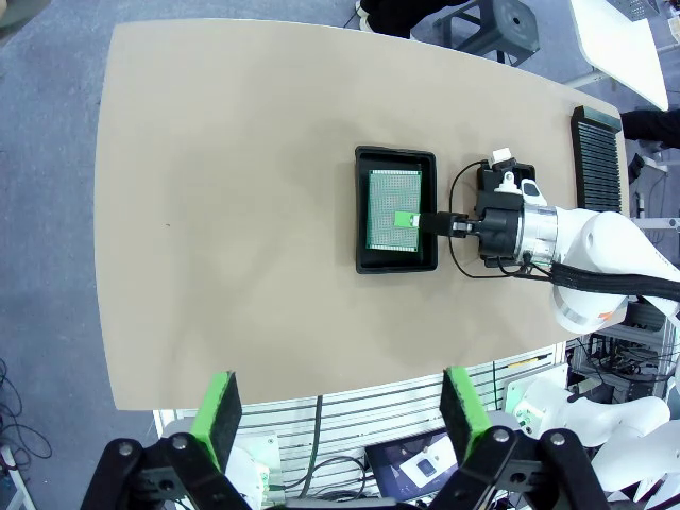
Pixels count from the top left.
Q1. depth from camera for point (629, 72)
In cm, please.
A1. 83.6 cm

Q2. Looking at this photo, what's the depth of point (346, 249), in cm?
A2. 58.3 cm

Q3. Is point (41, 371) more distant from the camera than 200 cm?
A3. no

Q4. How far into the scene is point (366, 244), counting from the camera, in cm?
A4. 58.4 cm

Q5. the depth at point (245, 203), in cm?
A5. 53.0 cm

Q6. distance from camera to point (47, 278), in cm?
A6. 113.8 cm

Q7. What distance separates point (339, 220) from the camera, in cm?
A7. 57.6 cm

